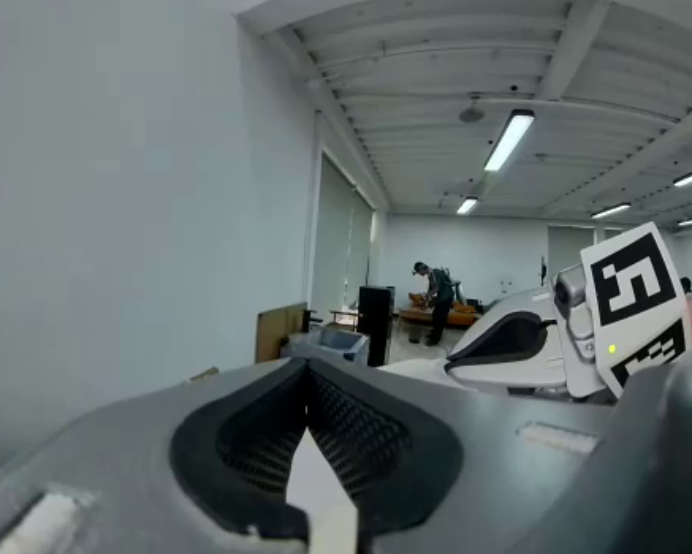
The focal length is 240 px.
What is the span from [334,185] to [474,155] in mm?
1978

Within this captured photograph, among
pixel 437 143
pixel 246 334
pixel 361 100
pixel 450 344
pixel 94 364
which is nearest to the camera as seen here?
pixel 94 364

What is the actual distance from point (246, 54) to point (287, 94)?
0.486 metres

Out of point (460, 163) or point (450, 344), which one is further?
point (450, 344)

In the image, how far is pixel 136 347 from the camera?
2.167ft

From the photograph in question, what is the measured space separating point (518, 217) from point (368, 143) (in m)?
3.985

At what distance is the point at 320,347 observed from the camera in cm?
153.3

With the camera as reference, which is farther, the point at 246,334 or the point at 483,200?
the point at 483,200

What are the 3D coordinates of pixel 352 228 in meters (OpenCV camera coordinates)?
(0.113, -0.771, 3.805)

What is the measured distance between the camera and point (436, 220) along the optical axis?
16.440 feet

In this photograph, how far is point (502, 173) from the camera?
3103 millimetres

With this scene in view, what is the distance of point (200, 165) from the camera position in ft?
2.694

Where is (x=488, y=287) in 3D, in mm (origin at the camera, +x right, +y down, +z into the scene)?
(3068, 275, 4981)

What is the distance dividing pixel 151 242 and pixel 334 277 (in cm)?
267.4

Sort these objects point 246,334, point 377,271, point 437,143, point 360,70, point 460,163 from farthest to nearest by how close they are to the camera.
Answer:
point 377,271
point 460,163
point 437,143
point 360,70
point 246,334

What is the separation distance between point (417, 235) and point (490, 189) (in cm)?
175.0

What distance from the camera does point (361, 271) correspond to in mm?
4560

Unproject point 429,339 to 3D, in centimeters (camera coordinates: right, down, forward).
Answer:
(159.3, 118.9, 453.5)

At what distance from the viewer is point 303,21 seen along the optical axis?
1048mm

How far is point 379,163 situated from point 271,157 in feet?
8.550

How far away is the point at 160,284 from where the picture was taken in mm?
735

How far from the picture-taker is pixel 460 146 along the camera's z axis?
272.0cm

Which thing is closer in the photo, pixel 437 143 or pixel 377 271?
pixel 437 143
